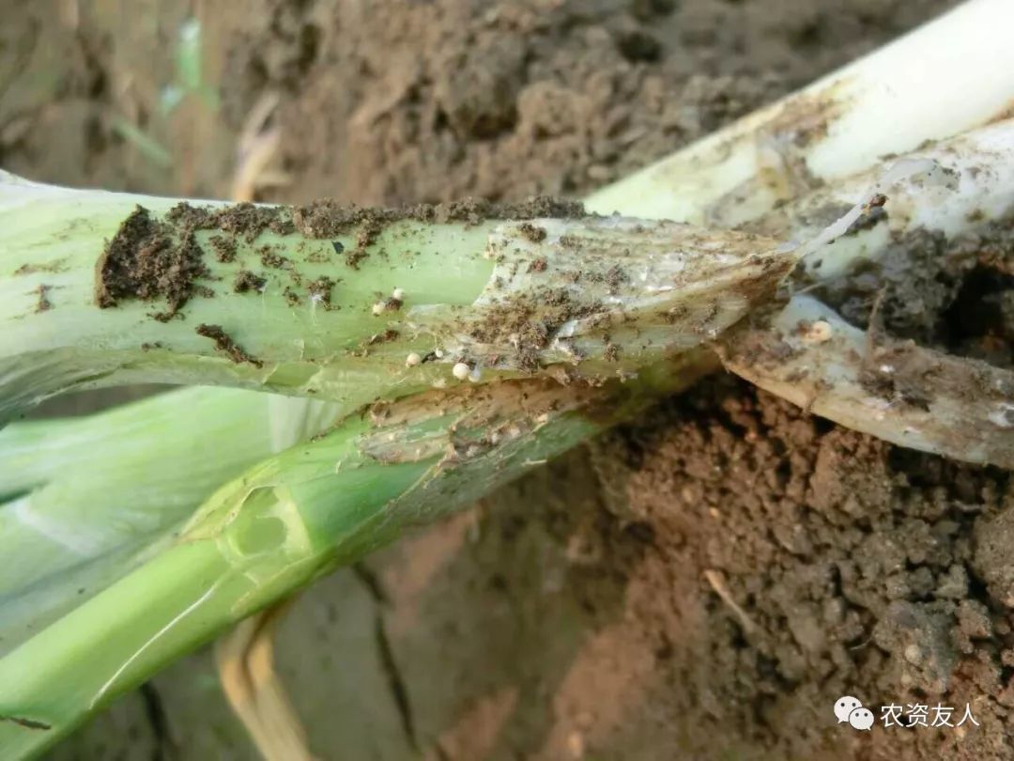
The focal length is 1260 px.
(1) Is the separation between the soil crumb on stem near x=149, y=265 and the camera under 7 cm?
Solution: No
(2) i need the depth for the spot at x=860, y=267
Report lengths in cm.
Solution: About 14.6 cm
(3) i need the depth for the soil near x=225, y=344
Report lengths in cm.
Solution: About 13.1 cm
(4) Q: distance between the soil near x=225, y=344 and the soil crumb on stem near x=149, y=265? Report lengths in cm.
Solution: About 1.1 cm
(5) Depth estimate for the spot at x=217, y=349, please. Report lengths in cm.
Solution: About 13.2 cm
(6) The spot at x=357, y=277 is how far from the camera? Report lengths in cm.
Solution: About 13.4 cm
